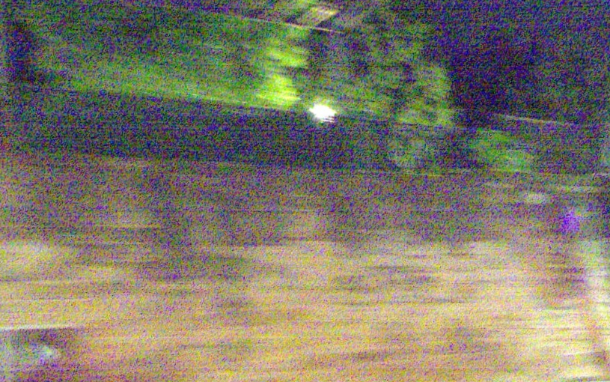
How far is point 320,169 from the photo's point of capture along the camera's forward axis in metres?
9.41

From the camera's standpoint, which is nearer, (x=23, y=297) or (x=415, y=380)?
(x=23, y=297)

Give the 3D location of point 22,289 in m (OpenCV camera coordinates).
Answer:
(-2.80, 0.95, 7.47)

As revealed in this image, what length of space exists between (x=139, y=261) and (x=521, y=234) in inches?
227

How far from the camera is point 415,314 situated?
9696 mm

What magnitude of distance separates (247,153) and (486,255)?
3757mm

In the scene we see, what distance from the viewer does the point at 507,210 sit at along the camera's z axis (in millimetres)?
10855

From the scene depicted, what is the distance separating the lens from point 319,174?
30.7 ft

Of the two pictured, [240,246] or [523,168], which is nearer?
[240,246]

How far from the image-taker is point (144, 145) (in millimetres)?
9411

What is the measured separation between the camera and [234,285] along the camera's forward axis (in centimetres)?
859

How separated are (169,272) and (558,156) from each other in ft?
24.8

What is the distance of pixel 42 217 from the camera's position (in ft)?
25.4

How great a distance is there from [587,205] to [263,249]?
19.2 ft

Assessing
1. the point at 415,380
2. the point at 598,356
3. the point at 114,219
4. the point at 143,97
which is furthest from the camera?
the point at 598,356

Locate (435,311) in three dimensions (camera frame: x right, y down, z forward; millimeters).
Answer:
(1791, 1571, 9879)

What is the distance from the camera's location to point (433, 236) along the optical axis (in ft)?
33.1

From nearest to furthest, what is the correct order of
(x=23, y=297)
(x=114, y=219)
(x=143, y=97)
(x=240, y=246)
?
(x=23, y=297)
(x=114, y=219)
(x=240, y=246)
(x=143, y=97)

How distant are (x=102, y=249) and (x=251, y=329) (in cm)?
189

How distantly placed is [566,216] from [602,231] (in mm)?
856

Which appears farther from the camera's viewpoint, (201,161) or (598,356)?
(598,356)

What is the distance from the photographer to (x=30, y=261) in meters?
7.58

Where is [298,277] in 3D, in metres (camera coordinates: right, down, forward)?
(-0.08, 1.02, 9.00)
